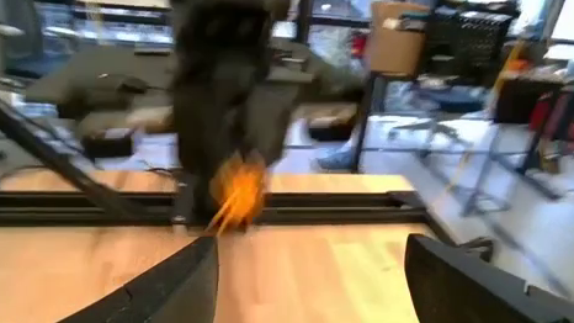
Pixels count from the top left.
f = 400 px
> Looking at this photo, what's the depth of the surface at (525, 65)?
256cm.
> Let me know the depth of the surface at (455, 67).
223cm.
> please estimate depth for the surface at (187, 91)
23cm.
> depth of the surface at (351, 168)
282cm.
